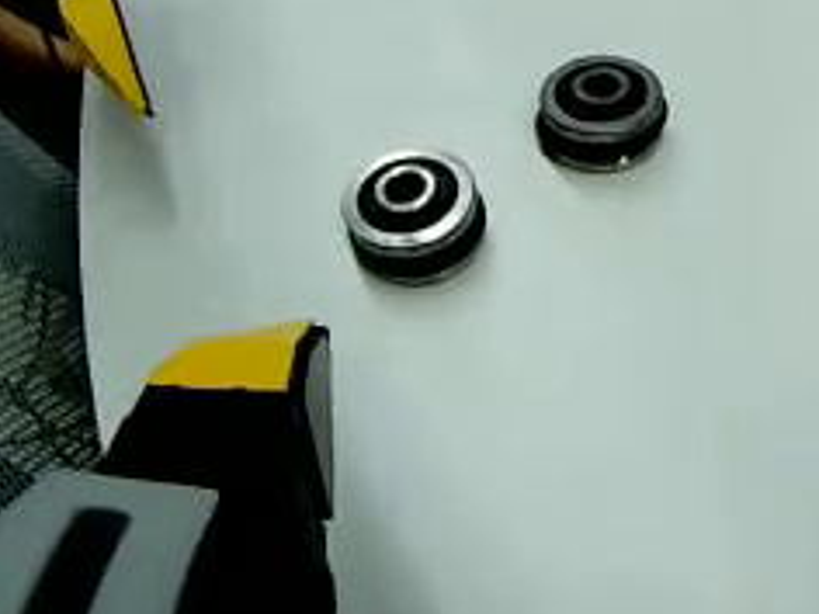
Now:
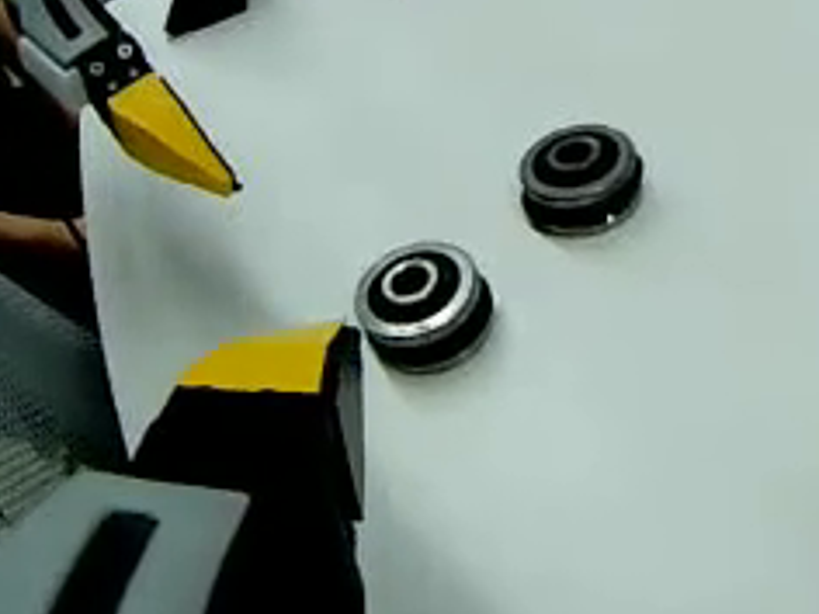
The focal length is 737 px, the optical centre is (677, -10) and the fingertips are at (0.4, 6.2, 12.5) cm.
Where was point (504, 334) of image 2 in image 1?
[500, 258]
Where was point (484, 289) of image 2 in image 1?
[480, 207]
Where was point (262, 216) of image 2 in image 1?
[252, 104]
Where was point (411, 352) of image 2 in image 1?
[398, 262]
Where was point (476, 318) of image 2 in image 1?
[470, 235]
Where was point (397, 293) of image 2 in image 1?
[390, 199]
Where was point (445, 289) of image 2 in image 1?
[442, 203]
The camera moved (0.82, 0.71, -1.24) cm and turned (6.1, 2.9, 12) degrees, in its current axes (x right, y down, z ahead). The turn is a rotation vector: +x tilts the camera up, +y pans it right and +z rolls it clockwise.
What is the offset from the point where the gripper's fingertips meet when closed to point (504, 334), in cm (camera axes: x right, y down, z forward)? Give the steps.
Match in image 1: (500, 258)
Lens distortion: too large to triangulate
Depth ≈ 20.4 cm
Right of the camera ≈ -5.3 cm
Down from the camera ≈ 10.5 cm
From the fingertips = (right, down, depth) - fingertips = (-5.3, 10.5, 20.4) - (0.4, 6.2, 12.5) = (-5.7, 4.3, 7.9) cm
Between the fingers? no
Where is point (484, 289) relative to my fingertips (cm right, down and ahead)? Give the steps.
Match in image 1: (480, 207)
Lens distortion: too large to triangulate
Depth ≈ 20.5 cm
Right of the camera ≈ -5.9 cm
Down from the camera ≈ 9.1 cm
From the fingertips = (right, down, depth) - fingertips = (-5.9, 9.1, 20.5) - (0.4, 6.2, 12.5) = (-6.3, 2.9, 8.0) cm
Between the fingers? no
